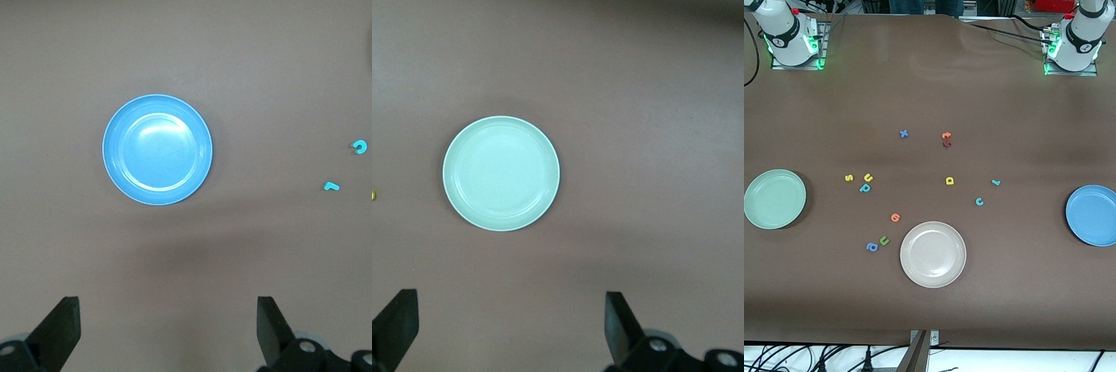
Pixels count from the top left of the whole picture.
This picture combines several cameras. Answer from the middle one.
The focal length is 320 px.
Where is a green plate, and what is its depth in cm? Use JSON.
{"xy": [501, 173], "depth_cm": 56.4}
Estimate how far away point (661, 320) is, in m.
0.631
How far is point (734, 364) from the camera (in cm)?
9.2
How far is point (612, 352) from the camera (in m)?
0.131
